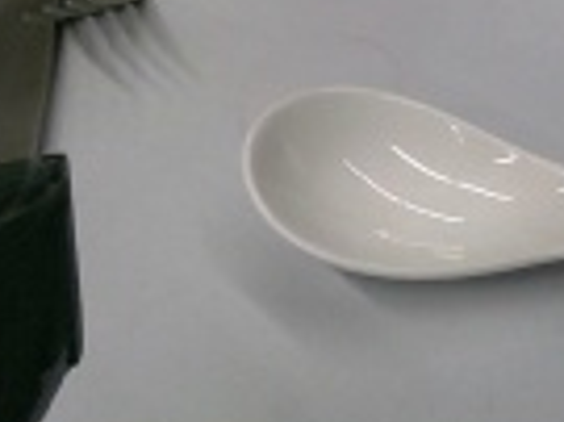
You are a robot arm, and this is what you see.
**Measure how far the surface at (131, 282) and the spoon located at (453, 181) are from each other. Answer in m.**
Approximately 0.069 meters

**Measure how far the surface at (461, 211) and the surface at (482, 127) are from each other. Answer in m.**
Approximately 0.027 meters

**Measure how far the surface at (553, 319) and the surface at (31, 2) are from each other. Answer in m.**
Approximately 0.173 meters

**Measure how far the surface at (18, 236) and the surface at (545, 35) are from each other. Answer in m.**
Approximately 0.161 meters

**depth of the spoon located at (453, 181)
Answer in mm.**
Approximately 176 millimeters

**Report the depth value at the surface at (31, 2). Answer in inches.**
Approximately 10.3 inches

